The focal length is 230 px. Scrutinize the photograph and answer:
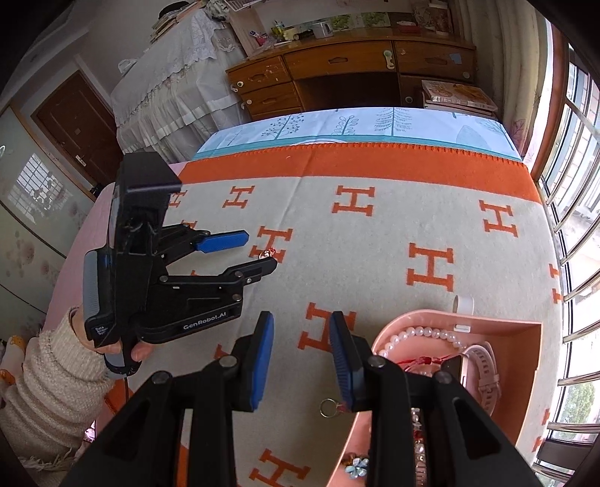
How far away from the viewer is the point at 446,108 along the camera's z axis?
49.7 centimetres

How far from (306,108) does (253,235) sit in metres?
1.05

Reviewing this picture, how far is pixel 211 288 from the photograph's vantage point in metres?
0.17

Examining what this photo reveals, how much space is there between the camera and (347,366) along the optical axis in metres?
0.08

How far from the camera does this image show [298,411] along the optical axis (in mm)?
166

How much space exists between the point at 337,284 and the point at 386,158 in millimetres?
186

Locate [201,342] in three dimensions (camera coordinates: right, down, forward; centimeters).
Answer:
(-11.2, 9.5, 22.9)

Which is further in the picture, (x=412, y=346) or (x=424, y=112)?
(x=424, y=112)

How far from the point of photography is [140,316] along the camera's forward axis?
4.63 inches

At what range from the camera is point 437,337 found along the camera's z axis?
15.3 cm

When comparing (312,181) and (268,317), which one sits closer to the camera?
(268,317)

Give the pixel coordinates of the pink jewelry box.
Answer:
(525, 375)

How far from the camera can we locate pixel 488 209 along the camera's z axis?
0.618ft

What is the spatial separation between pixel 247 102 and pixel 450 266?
129.8 cm

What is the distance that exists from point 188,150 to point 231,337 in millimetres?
1594

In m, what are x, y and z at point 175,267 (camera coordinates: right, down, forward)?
(-0.185, 0.014, 0.302)

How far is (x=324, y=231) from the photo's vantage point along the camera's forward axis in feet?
0.81

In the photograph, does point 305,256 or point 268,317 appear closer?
point 268,317
